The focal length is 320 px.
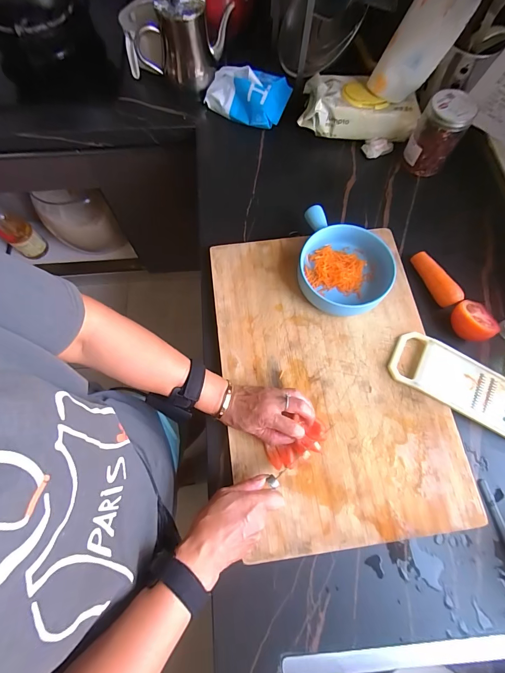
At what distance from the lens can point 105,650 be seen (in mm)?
277

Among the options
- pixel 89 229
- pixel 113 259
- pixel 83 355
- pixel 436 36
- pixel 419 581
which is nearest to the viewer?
pixel 83 355

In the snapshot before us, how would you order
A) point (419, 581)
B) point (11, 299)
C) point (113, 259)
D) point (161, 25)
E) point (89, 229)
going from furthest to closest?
point (113, 259) → point (89, 229) → point (161, 25) → point (419, 581) → point (11, 299)

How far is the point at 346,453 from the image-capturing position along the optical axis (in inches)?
18.36

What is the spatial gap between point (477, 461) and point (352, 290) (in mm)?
321

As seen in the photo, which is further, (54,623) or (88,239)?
(88,239)

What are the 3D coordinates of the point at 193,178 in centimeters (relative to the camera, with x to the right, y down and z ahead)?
(-15.7, -41.9, 84.6)

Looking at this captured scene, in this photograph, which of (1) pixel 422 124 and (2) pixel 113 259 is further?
(2) pixel 113 259

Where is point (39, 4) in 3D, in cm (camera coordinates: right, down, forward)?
(-44.1, -68.8, 66.1)

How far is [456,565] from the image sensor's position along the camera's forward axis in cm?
43.7

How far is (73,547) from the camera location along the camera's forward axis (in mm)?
255

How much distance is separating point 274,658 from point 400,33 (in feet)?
3.187

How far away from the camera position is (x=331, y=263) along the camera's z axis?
21.22 inches

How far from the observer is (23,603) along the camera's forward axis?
0.203 meters

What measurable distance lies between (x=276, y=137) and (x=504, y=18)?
412 mm

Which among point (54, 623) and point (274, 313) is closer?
point (54, 623)

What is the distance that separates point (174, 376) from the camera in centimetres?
41.1

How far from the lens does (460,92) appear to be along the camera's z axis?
1.885 ft

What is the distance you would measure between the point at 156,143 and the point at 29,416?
0.736 metres

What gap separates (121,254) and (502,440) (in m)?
1.314

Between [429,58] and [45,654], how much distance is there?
0.883 metres

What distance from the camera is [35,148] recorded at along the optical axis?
0.738m

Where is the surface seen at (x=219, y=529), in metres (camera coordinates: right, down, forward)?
(-0.037, 0.214, 0.354)
